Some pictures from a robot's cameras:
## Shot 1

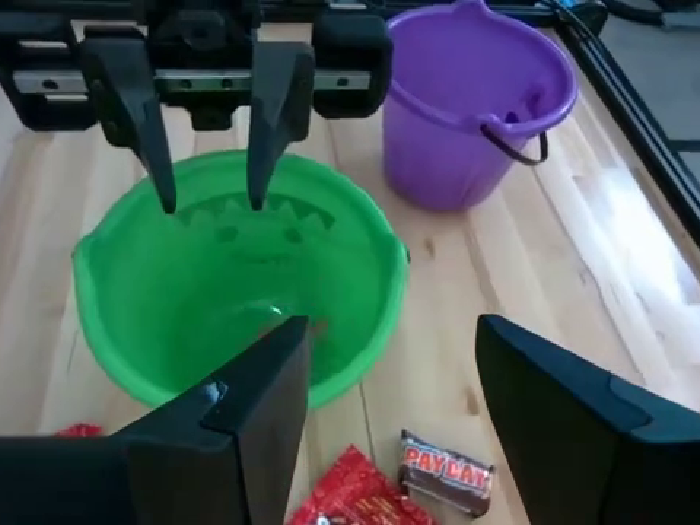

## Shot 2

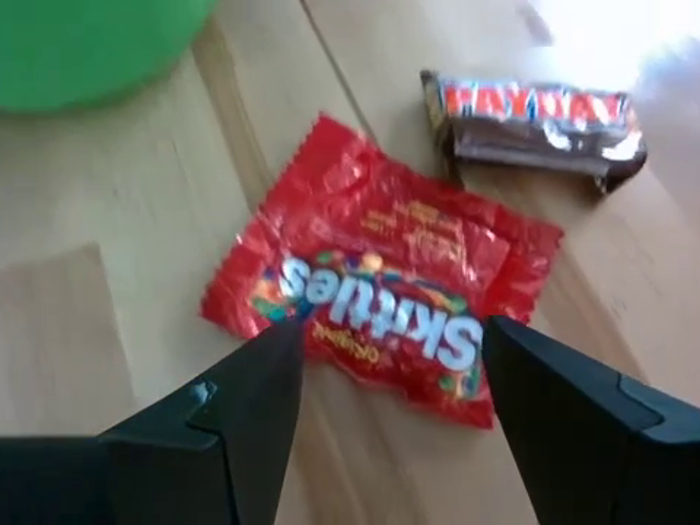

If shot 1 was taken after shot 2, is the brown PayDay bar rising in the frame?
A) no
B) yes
A
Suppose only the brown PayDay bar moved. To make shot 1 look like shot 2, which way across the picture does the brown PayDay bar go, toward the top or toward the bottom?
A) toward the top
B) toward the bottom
A
